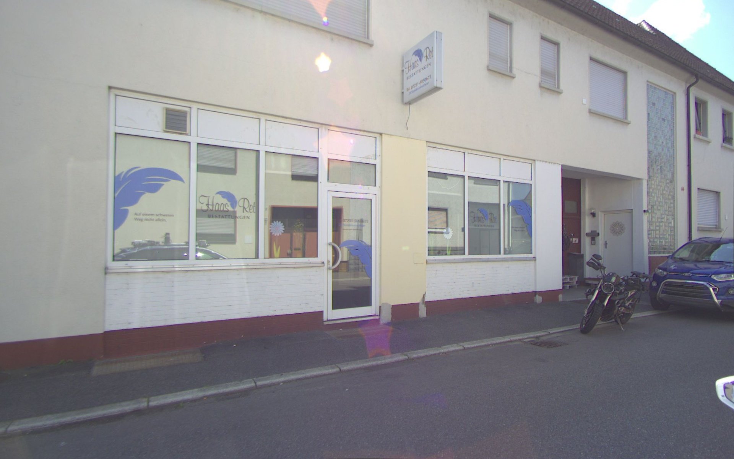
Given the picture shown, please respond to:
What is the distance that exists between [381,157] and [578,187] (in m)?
9.22

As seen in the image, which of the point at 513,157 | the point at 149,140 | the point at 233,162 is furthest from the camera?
the point at 513,157

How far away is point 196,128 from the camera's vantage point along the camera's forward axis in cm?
541

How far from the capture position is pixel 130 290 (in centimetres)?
494

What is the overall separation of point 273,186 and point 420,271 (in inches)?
272

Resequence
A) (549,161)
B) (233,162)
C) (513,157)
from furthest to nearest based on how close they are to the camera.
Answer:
(549,161) → (513,157) → (233,162)

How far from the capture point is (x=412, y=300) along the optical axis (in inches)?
279

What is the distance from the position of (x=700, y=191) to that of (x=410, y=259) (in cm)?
1349

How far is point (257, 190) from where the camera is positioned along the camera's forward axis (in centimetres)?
577

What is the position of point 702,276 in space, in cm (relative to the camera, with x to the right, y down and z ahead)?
(664, 85, 751)

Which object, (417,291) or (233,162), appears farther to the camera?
(417,291)

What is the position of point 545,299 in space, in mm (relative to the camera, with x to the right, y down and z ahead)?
(4274, 1577, 9146)

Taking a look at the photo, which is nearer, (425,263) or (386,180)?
(386,180)

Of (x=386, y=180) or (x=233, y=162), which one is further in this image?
(x=386, y=180)

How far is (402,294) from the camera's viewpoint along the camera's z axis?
277 inches

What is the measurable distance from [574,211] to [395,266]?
351 inches

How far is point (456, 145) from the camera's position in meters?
7.77

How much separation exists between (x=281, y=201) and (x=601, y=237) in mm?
10759

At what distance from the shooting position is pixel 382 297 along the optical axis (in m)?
6.83

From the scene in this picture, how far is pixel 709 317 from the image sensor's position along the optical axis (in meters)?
7.76

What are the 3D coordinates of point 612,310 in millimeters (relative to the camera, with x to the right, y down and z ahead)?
(4295, 1319, 6669)

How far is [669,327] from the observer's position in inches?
270

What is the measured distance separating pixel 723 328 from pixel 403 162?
20.6ft
